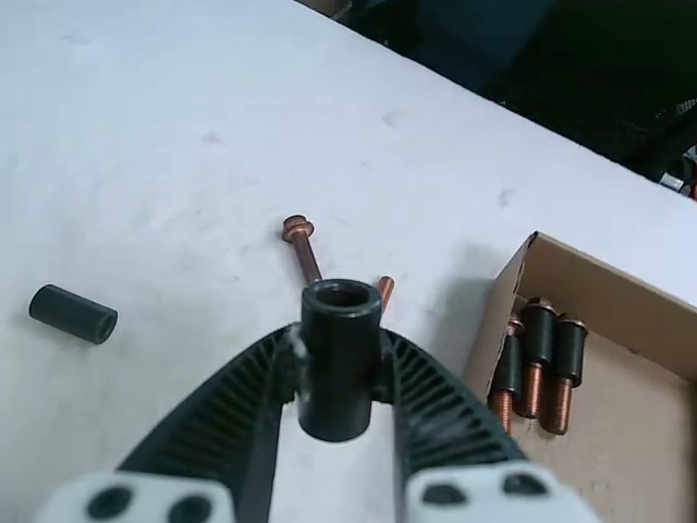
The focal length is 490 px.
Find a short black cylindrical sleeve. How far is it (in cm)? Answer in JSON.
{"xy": [340, 376], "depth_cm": 11.6}
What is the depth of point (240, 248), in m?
0.29
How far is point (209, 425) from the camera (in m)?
0.09
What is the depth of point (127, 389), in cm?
22.7
